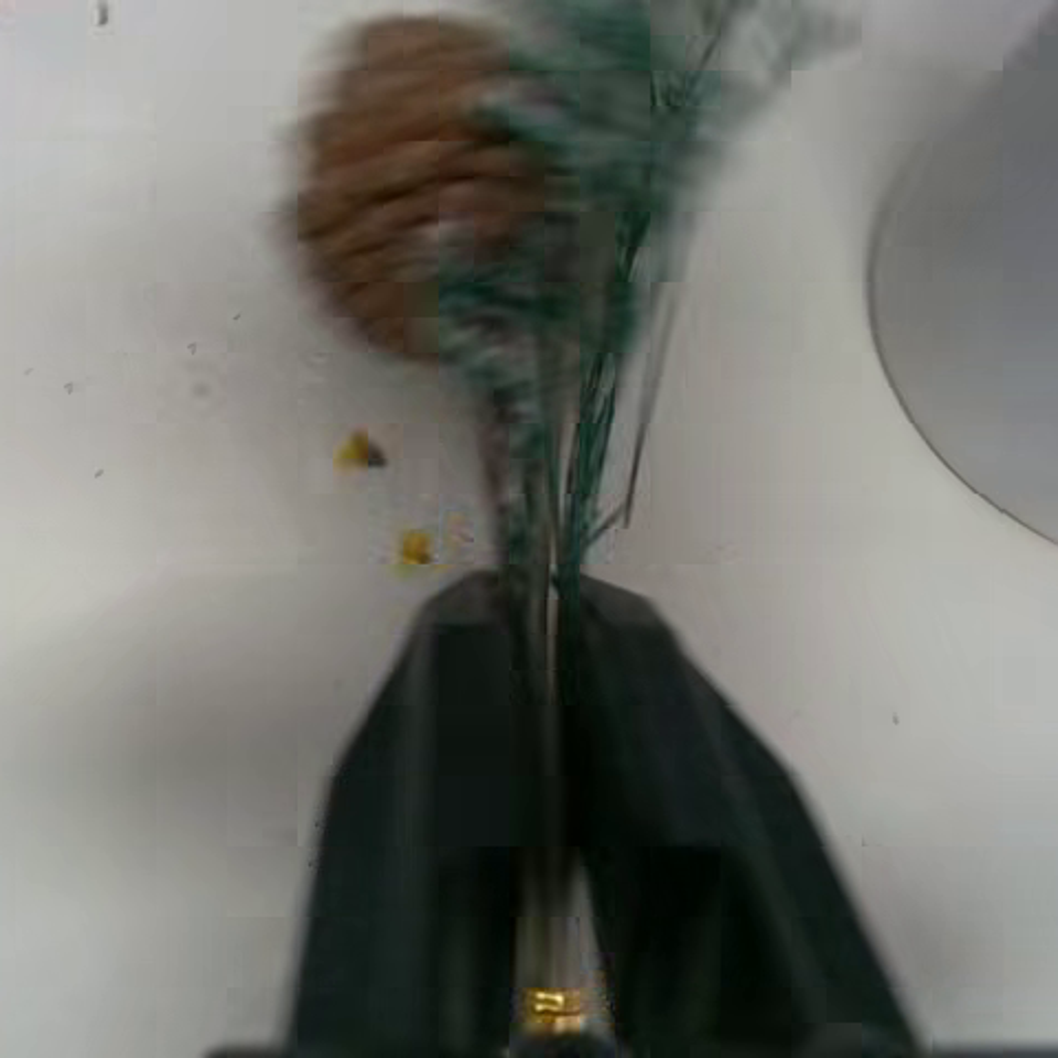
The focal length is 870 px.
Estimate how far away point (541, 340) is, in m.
0.10
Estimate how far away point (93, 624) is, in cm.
11.3
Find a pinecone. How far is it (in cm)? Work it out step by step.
Pixel: (402, 159)
Opposite edges: (325, 288), (502, 46)
Apparent span = √((502 − 325)² + (288 − 46)²) = 300 px
Real span ≈ 3.4 cm
Distance = focal length × real span / apparent span = 870 × 3.4 / 300 = 9.9 cm
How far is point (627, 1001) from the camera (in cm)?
7.0
